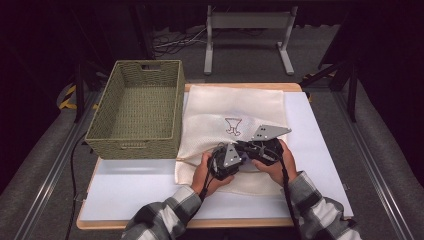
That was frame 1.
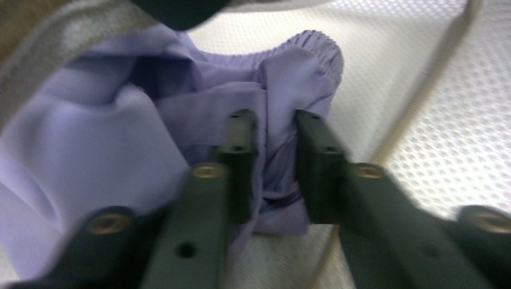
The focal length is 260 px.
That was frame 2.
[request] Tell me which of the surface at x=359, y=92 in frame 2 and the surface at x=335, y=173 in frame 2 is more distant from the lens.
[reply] The surface at x=359, y=92 in frame 2
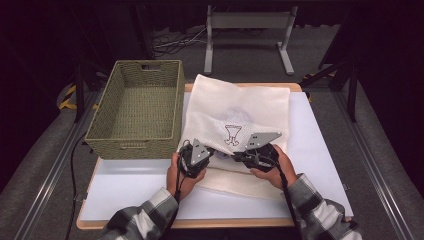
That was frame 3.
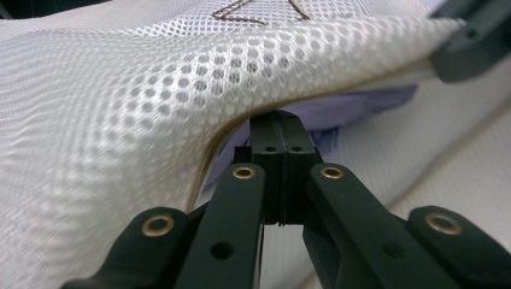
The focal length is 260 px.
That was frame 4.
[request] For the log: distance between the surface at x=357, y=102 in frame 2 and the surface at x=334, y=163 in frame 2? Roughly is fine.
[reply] Roughly 100 millimeters
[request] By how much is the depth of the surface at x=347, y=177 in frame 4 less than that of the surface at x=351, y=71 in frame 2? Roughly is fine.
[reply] 109 millimeters
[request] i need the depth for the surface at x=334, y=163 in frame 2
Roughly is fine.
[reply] Roughly 82 millimeters
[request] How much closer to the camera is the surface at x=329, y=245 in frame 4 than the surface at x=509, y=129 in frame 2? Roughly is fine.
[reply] 64 millimeters
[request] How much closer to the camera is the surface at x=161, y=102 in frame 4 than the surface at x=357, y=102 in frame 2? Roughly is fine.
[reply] 72 millimeters
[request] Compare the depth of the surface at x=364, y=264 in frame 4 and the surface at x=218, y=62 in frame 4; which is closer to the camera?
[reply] The surface at x=364, y=264 in frame 4
